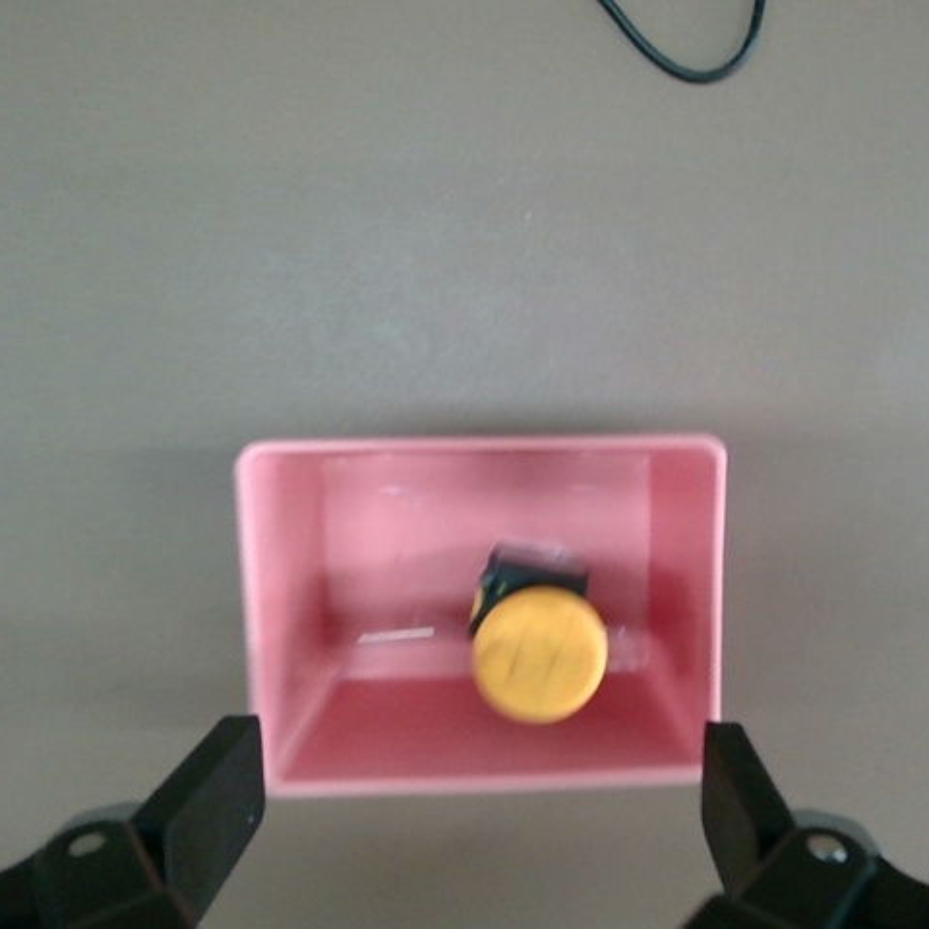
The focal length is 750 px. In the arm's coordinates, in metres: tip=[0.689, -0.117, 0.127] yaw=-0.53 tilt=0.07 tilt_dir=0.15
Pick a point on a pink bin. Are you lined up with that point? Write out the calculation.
Pink bin: pixel (285, 583)
Where the gripper would land: (489, 660)
Gap right in the picture ≈ -0.067 m
Gap up in the picture ≈ 0.017 m
Picture right, in the arm's axes = (cos(yaw), sin(yaw)) = (cos(-0.53), sin(-0.53)) = (0.863, -0.506)
Picture up, in the arm's axes = (-sin(yaw), cos(yaw)) = (0.506, 0.863)
Move = gap right × picture right + gap up × picture up = -0.067 × (0.863, -0.506) + 0.017 × (0.506, 0.863) = (-0.049, 0.049) m
New position = tip + move = (0.689, -0.117) + (-0.049, 0.049) = (0.640, -0.068) m
Distance to move = √((-0.049)² + 0.049²) = 0.069 m
Lined up (within 0.02 m)? 0.069 ≥ 0.02, so no
